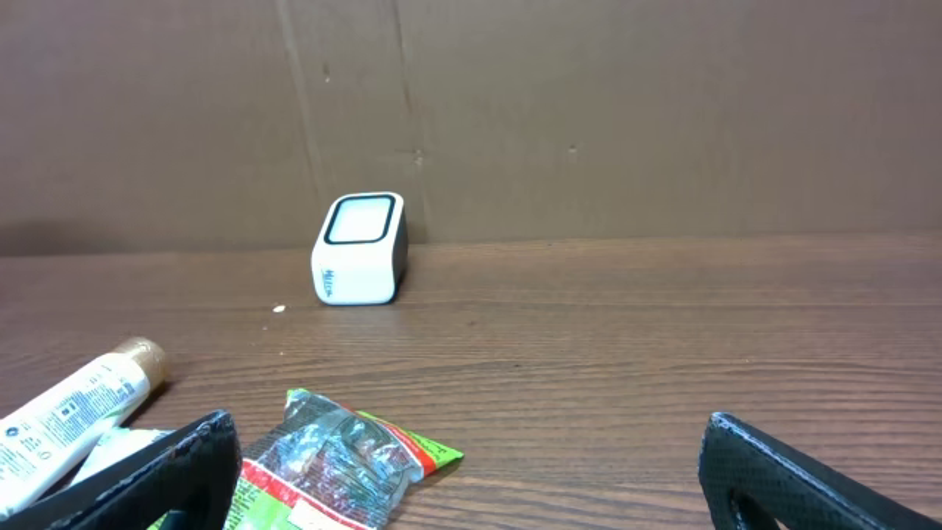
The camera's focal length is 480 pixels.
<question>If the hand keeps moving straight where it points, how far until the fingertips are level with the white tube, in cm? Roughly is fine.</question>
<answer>17cm</answer>
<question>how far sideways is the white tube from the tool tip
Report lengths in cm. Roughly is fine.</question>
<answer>left by 29cm</answer>
